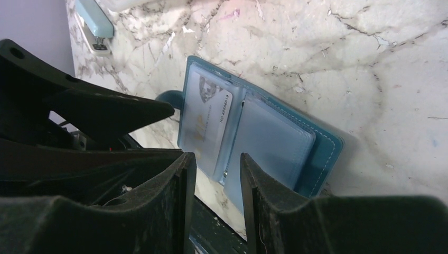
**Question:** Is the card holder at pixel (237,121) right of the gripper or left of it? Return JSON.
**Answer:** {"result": "right"}

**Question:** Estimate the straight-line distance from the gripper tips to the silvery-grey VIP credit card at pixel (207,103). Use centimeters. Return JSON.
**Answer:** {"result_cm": 6.7}

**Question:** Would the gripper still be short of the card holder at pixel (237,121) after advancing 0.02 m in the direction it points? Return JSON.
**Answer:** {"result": true}

